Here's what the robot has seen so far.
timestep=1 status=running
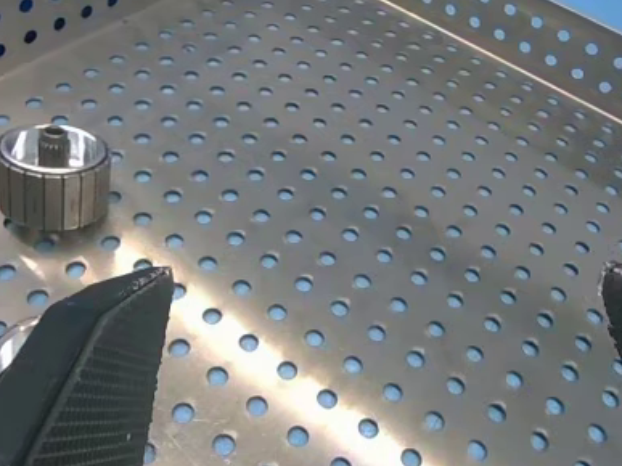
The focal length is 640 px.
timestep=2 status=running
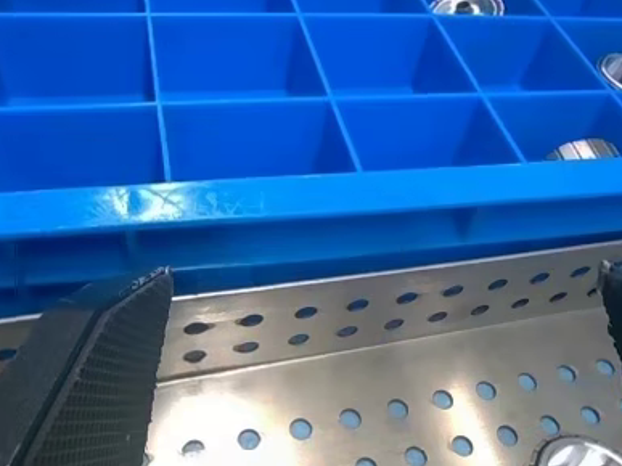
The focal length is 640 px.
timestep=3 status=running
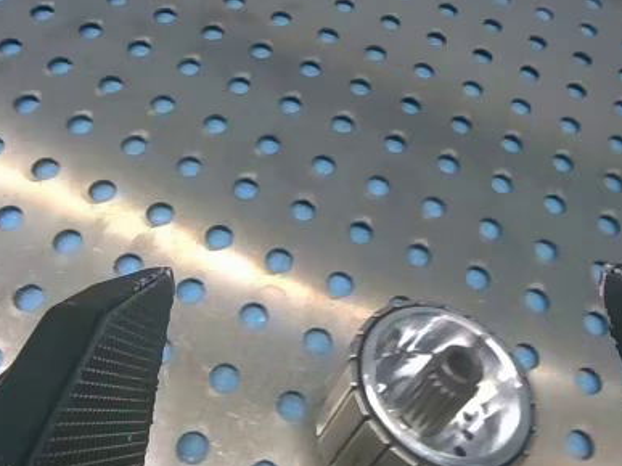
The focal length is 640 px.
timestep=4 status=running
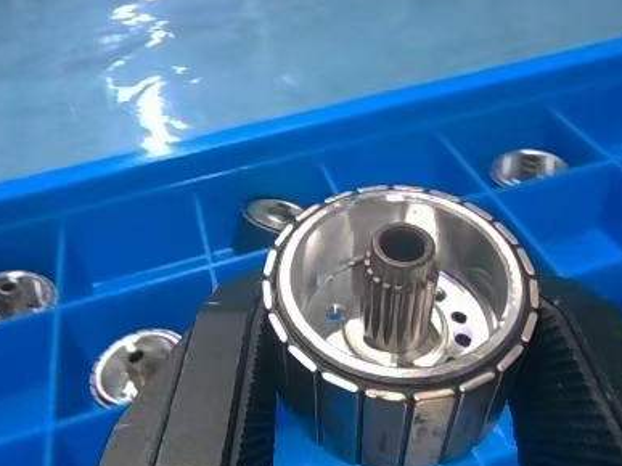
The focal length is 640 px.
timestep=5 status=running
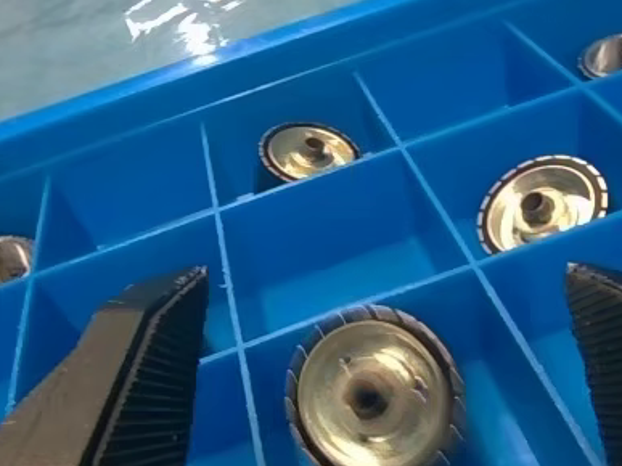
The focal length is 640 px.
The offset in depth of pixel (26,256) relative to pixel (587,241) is 4.9 centimeters.
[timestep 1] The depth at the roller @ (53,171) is 21.0 centimeters.
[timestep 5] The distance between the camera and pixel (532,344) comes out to 16.3 centimeters.
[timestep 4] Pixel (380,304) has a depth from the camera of 8.0 centimeters.
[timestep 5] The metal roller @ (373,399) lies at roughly 14.1 centimeters from the camera.
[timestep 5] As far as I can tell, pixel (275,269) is 18.5 centimeters from the camera.
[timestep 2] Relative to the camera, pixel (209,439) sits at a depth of 17.7 centimeters.
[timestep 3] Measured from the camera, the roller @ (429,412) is 11.4 centimeters away.
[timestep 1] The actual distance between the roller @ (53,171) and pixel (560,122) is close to 26.0 centimeters.
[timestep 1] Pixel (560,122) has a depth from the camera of 34.3 centimeters.
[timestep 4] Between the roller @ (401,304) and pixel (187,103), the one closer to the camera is the roller @ (401,304).
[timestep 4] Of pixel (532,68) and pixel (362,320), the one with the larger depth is pixel (532,68).
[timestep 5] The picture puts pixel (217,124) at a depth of 20.2 centimeters.
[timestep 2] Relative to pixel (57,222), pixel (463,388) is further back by 6.0 centimeters.
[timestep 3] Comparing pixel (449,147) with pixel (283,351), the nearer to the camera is pixel (283,351).
